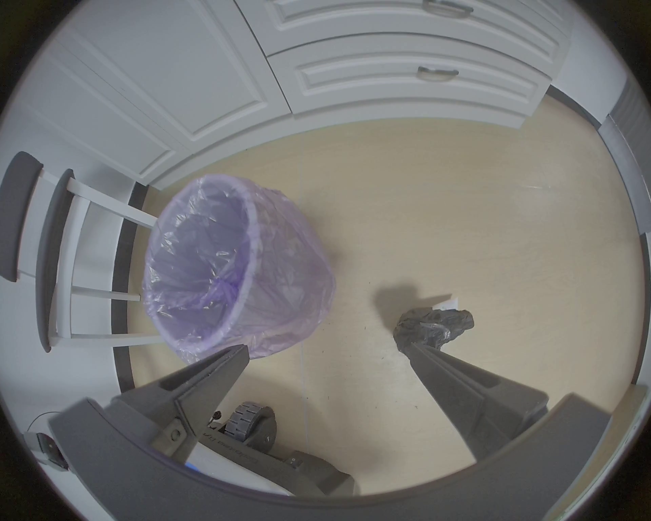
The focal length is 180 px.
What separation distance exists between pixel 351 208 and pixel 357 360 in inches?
13.37

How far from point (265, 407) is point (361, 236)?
1.480ft

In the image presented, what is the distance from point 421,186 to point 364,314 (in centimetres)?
32.8

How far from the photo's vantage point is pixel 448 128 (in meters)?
0.383

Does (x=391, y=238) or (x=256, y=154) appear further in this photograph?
(x=256, y=154)

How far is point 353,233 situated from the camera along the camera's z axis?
1.287 feet

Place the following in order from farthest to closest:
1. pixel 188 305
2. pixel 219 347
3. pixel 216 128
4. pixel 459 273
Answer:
pixel 216 128 > pixel 459 273 > pixel 188 305 > pixel 219 347

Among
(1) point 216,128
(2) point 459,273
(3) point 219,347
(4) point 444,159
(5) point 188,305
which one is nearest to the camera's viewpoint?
(3) point 219,347

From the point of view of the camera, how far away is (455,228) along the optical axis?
13.36 inches

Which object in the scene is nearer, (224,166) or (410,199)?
(410,199)

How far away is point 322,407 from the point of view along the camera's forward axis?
33.1 cm

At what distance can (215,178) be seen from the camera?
190 mm

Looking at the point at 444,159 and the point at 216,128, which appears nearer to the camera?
the point at 444,159

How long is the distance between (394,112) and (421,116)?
88mm

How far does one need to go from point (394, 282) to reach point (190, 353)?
0.361 m

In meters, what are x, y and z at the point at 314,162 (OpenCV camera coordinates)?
(-0.030, -0.276, 0.456)

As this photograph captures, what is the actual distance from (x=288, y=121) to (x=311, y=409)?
0.783 metres

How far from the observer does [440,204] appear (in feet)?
1.168

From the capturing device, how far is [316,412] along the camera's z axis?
1.087ft

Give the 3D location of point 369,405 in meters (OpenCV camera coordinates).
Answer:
(0.096, 0.313, 0.312)

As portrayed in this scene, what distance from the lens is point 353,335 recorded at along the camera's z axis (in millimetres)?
351

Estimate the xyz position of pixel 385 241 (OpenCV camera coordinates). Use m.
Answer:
(0.132, -0.044, 0.372)

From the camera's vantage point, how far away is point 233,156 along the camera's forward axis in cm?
55.1
